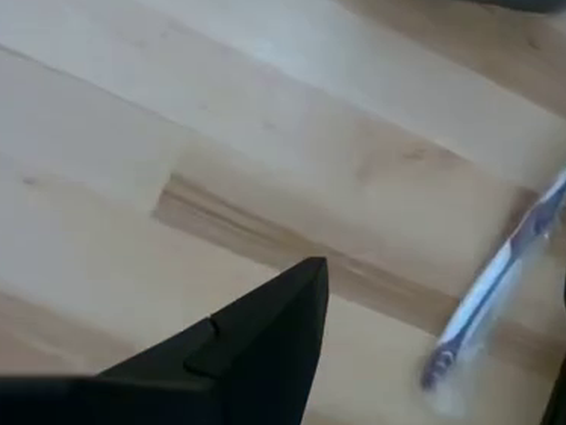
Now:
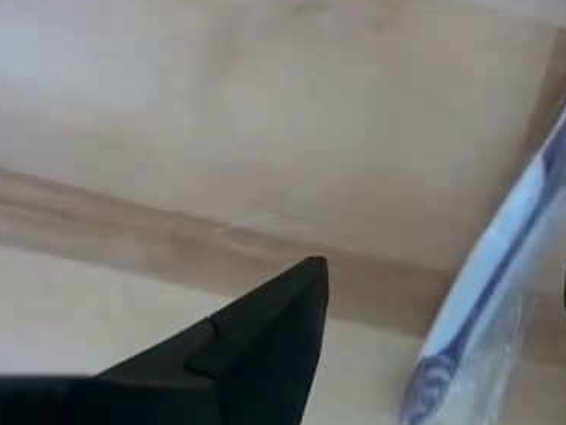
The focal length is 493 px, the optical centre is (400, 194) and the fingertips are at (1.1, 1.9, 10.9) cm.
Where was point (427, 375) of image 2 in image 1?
[440, 356]
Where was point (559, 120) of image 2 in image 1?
[519, 225]
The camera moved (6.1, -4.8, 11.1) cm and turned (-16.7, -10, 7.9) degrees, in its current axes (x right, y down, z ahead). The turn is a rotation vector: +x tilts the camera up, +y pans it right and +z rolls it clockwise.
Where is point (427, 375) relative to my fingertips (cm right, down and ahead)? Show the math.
In image 1: (440, 356)
Lens distortion: small
With the camera's turn undone = (440, 356) rotated by (16.7, 10, -7.9) degrees = (537, 197)
Shift in y = 197 - 375 = -178 px
Pixels from centre = 197 - 194 = 3 px
Depth = (focal length * move down - pixels from centre * move ahead) / shift = (493 * (-4.8) - 3 * 11.1) / (-178) = (-2366.4 - 33.3) / (-178) = -2399.7 / (-178) = 13.5 cm
Right of the camera = (x - centre x) * depth / focal length = (427 - 400) * 13.5 / 493 = 0.7 cm
Down from the camera = (y - centre y) * depth / focal length = (375 - 194) * 13.5 / 493 = 5.0 cm
From the fingertips = (right, down, depth) - fingertips = (0.7, 5.0, 13.5) - (1.1, 1.9, 10.9) = (-0.4, 3.1, 2.6) cm
Between the fingers? no
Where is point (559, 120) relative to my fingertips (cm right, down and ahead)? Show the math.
In image 1: (519, 225)
Lens distortion: small
With the camera's turn undone = (519, 225) rotated by (16.7, 10, -7.9) degrees = (614, 52)
Shift in y = 52 - 120 = -68 px
Pixels from centre = 52 - 194 = -142 px
Depth = (focal length * move down - pixels from centre * move ahead) / shift = (493 * (-4.8) - (-142) * 11.1) / (-68) = (-2366.4 - (-1576.2)) / (-68) = -790.2 / (-68) = 11.6 cm
Right of the camera = (x - centre x) * depth / focal length = (559 - 400) * 11.6 / 493 = 3.7 cm
Down from the camera = (y - centre y) * depth / focal length = (120 - 194) * 11.6 / 493 = -1.7 cm
From the fingertips = (right, down, depth) - fingertips = (3.7, -1.7, 11.6) - (1.1, 1.9, 10.9) = (2.6, -3.6, 0.7) cm
Between the fingers? no
